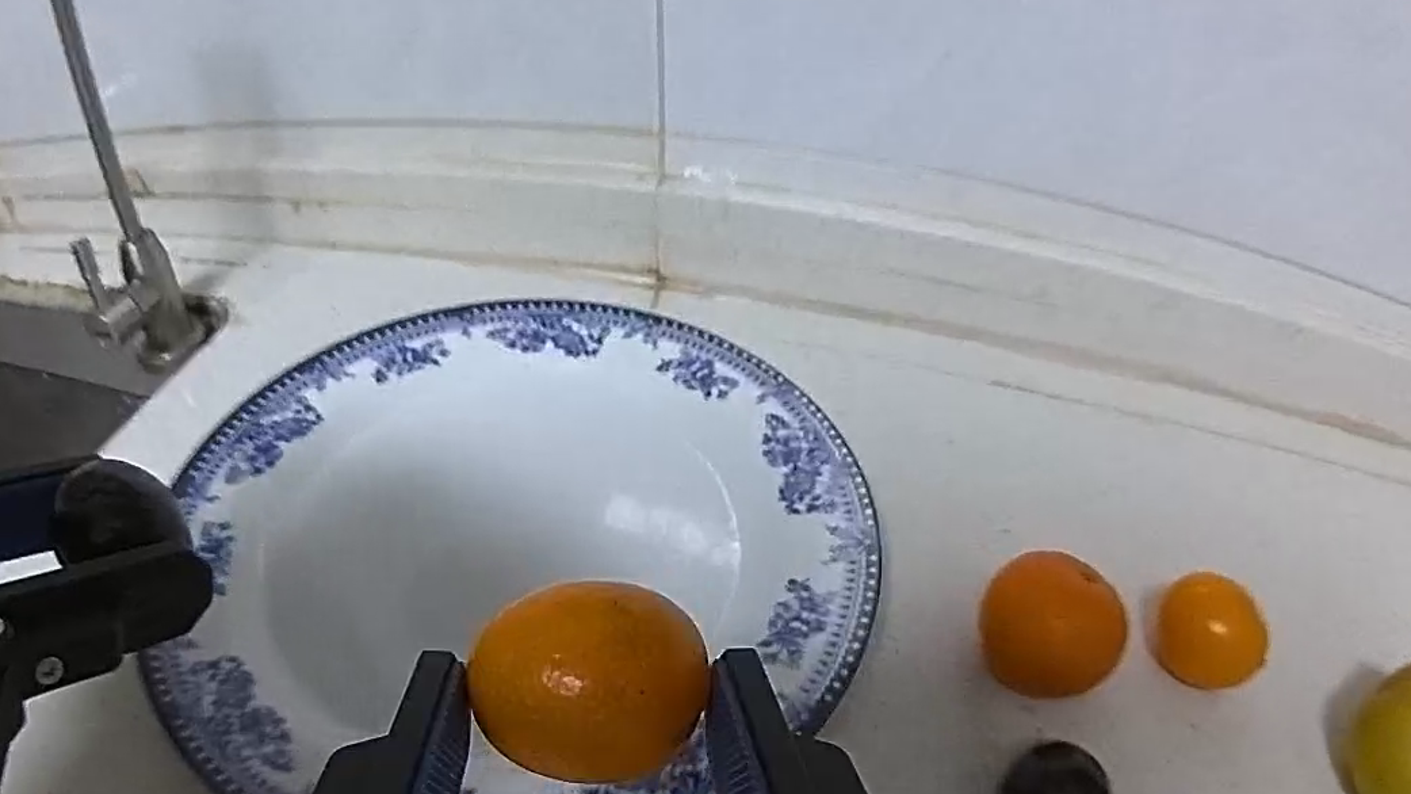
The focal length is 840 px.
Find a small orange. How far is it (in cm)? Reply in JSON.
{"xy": [592, 675], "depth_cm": 9.7}
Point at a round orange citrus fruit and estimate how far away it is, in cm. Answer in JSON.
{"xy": [1209, 632], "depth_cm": 17.0}
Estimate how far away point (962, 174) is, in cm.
28.0
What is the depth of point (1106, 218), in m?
0.27
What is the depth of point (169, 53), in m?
0.36
